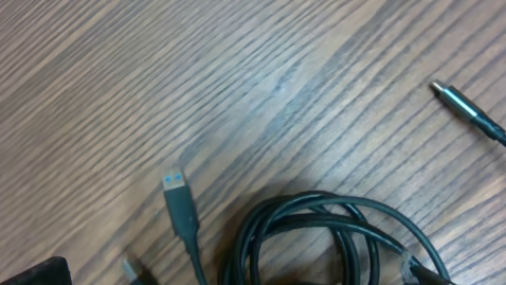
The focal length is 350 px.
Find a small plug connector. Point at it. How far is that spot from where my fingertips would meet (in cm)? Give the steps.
Where the fingertips would meet: at (238, 279), depth ~ 9.5 cm
Small plug connector: at (448, 93), depth ~ 18.4 cm
Forward = object depth - fingertip depth = 18.4 - 9.5 = 8.9 cm
Right of the fingertips ~ 11.3 cm
Down from the fingertips ~ -6.8 cm
Straight-line distance = sqrt(forward**2 + right**2 + down**2) = sqrt(8.9**2 + 11.3**2 + (-6.8)**2) = 15.9 cm
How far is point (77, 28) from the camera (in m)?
0.208
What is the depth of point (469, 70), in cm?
18.9
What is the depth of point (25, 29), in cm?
21.1
